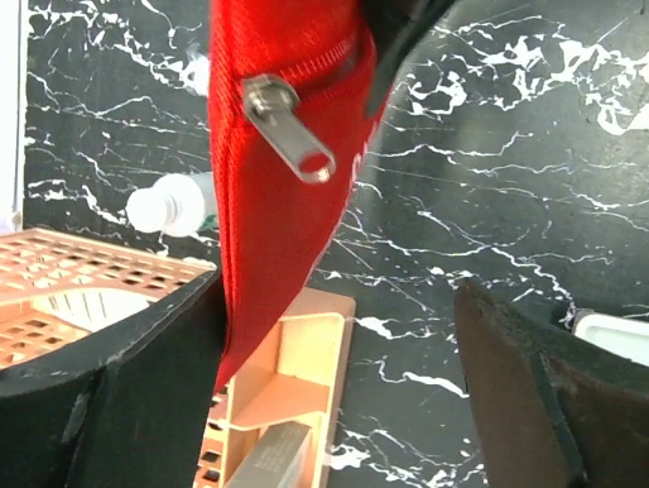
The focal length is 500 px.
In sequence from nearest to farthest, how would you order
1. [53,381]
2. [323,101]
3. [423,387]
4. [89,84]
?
[53,381] < [323,101] < [423,387] < [89,84]

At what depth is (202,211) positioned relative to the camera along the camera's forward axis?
0.363 m

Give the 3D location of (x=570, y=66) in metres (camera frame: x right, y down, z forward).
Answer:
(0.171, -0.123, 0.330)

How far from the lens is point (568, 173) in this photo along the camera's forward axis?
344mm

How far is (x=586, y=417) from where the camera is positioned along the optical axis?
0.068m

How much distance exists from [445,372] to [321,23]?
349mm

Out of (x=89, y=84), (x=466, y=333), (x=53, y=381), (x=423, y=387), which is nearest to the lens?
(x=53, y=381)

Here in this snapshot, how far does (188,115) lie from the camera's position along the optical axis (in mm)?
419

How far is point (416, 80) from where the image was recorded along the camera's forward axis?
0.361m

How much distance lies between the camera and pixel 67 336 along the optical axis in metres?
0.458

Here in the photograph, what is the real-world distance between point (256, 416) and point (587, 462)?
0.327 meters

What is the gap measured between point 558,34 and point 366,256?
0.212m

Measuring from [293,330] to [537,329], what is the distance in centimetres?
33.7

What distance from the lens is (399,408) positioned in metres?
0.414

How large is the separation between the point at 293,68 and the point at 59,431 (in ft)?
0.233

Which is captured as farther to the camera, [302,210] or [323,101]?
[302,210]

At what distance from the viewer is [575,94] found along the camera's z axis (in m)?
0.333

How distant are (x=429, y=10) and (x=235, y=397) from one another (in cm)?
28.5

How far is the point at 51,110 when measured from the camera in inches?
17.98

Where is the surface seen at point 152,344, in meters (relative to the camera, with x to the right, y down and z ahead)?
(-0.033, 0.019, 0.096)

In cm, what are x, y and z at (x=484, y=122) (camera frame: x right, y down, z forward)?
(11.7, -8.9, 35.4)

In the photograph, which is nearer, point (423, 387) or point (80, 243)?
point (423, 387)
